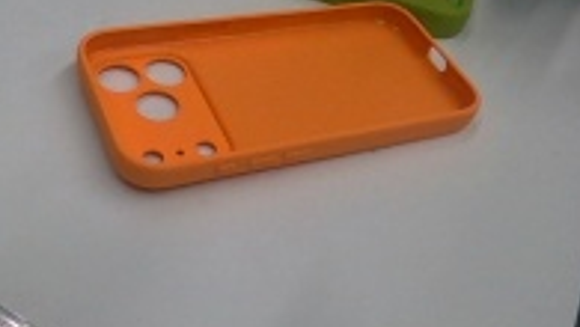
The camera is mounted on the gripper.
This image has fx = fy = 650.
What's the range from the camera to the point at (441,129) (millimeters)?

269 mm

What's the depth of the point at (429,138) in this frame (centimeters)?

27 cm

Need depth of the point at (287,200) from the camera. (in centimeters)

23 cm

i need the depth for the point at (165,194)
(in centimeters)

22 cm

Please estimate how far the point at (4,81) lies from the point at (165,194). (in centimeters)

8 cm

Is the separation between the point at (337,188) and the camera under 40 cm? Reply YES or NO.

YES

